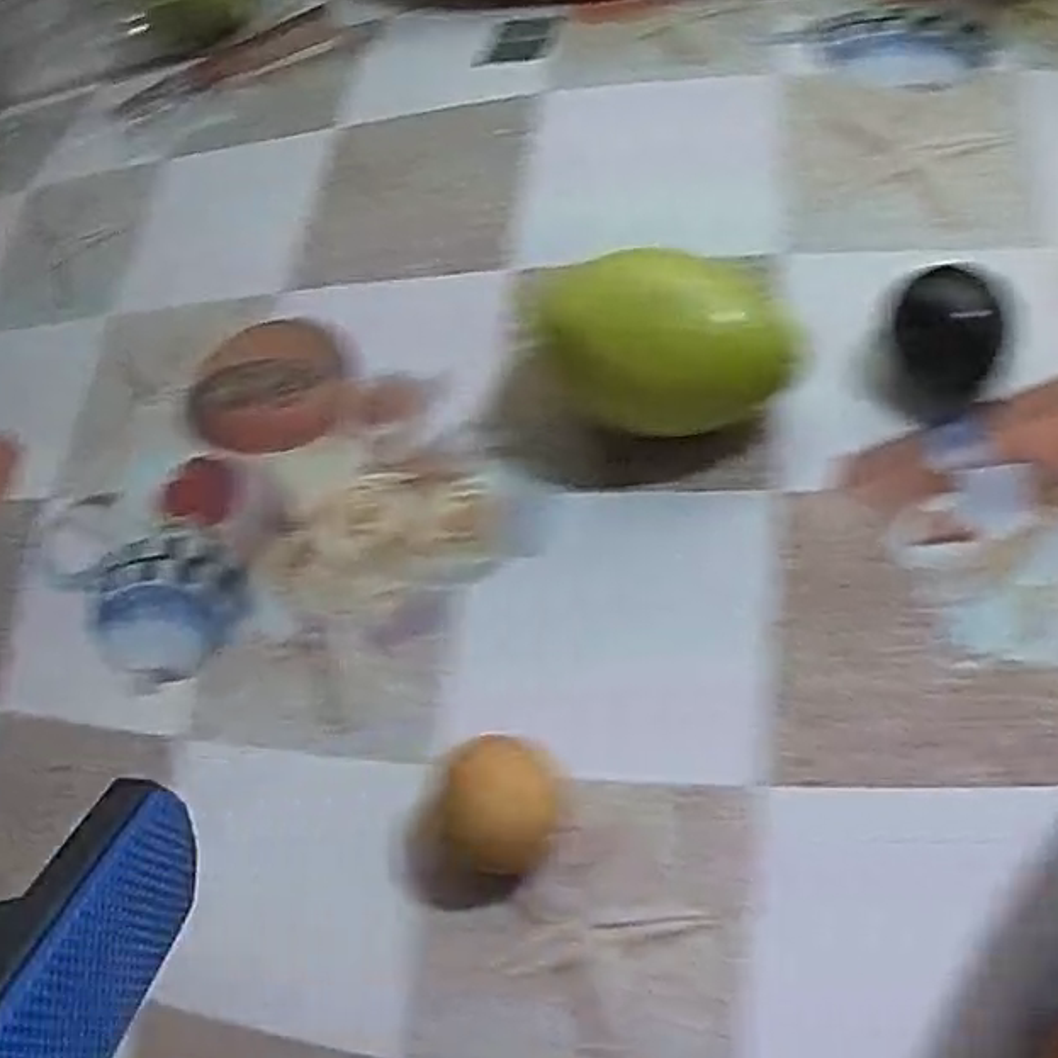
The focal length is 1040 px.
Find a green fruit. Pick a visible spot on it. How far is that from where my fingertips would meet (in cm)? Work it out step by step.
Where the fingertips would meet: pixel (637, 780), depth ~ 12.9 cm
Green fruit: pixel (647, 340), depth ~ 20.3 cm
Forward = object depth - fingertip depth = 20.3 - 12.9 = 7.4 cm
Right of the fingertips ~ 0.3 cm
Down from the fingertips ~ -6.7 cm
Distance = sqrt(forward**2 + right**2 + down**2) = sqrt(7.4**2 + 0.3**2 + (-6.7)**2) = 10.0 cm
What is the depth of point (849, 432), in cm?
22.0
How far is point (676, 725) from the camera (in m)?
0.201
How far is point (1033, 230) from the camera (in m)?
0.231
